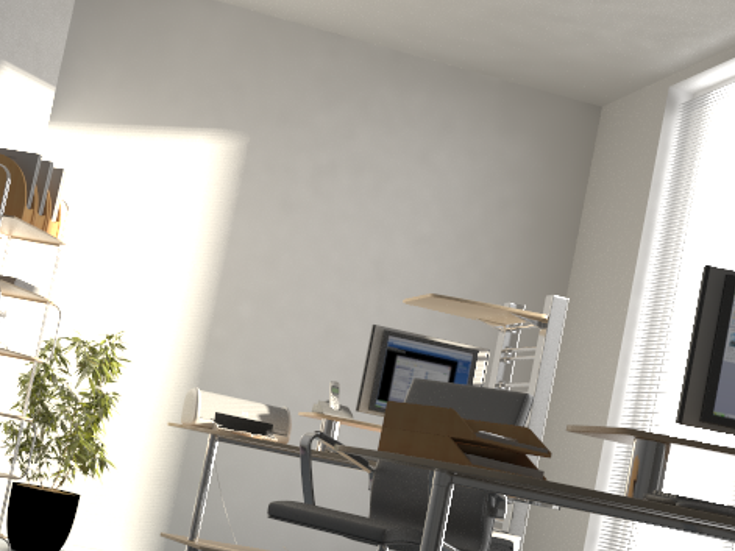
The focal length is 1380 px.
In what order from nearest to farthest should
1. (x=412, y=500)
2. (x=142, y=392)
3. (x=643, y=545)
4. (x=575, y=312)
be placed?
(x=412, y=500) → (x=643, y=545) → (x=142, y=392) → (x=575, y=312)

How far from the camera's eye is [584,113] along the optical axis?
7988 millimetres

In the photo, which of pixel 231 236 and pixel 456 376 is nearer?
pixel 456 376

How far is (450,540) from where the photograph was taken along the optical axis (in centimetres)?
451

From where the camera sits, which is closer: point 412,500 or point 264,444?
point 412,500

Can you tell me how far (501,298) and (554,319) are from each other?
1956 mm

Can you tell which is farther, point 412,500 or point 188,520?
point 188,520

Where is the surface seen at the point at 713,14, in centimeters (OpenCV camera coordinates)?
(154, -116, 634)

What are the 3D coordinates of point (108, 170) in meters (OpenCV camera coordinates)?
(-1.35, -0.54, 7.20)

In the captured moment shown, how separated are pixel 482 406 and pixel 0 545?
2958 mm

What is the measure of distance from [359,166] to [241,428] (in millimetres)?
2278

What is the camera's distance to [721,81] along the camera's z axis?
276 inches

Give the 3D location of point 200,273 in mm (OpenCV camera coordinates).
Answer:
(-883, -7, 7291)

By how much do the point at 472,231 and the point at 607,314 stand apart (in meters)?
0.92

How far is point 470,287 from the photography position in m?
7.71

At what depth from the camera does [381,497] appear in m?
4.71

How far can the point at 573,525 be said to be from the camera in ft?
23.2

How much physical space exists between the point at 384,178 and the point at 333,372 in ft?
3.60

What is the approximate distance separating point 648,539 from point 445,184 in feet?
7.59

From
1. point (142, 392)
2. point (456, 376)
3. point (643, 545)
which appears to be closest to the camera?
point (456, 376)

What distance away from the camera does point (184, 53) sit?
290 inches

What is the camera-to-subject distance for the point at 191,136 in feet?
24.1

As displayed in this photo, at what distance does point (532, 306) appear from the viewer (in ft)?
25.6
